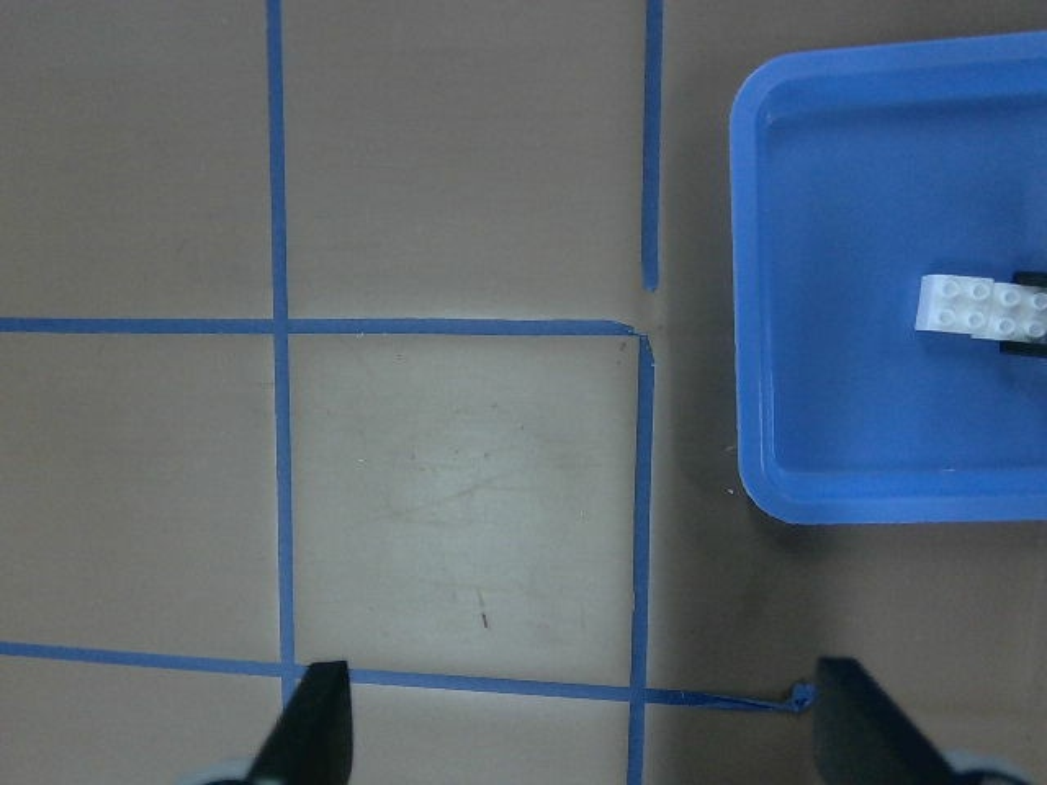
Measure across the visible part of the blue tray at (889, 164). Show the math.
True size ≈ 26.2 cm
Edges: (889, 46), (889, 520)
Size in pixels = 520 - 46 = 474 px
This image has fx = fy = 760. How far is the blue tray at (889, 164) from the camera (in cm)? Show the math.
Distance = focal length * true size / size in pixels = 760 * 26.2 / 474 = 42.0 cm
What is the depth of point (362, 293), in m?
0.496
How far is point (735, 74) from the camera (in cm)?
45.2
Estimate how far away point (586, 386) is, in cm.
48.2
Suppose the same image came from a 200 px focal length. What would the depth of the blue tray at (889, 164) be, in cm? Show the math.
Distance = focal length * true size / size in pixels = 200 * 26.2 / 474 = 11.1 cm
